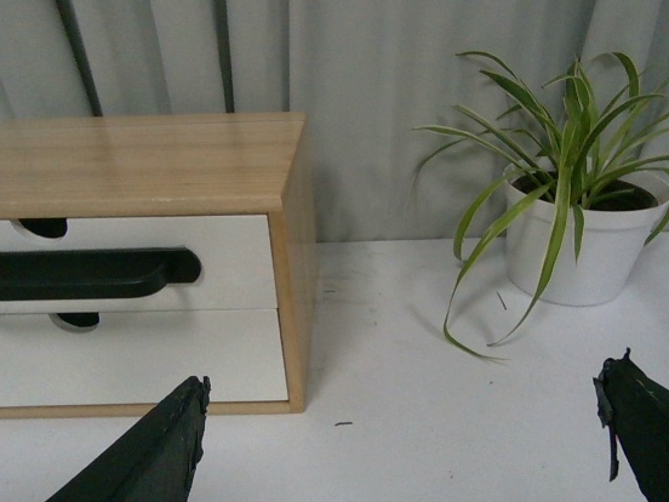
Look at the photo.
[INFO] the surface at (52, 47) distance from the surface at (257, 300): 42.2 cm.
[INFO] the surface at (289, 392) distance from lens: 42.3 cm.
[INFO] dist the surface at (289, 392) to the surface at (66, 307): 19.1 cm.
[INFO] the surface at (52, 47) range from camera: 56.1 cm.
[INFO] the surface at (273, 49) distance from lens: 56.9 cm.
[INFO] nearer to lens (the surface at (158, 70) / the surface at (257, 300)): The surface at (257, 300).
